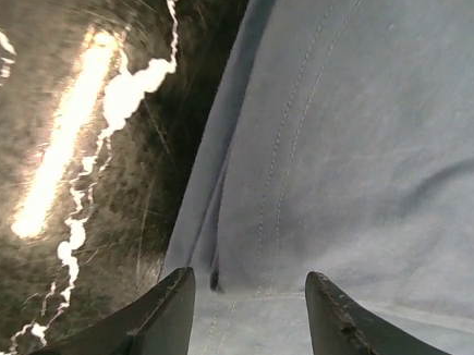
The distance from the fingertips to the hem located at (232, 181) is 1.4 inches.
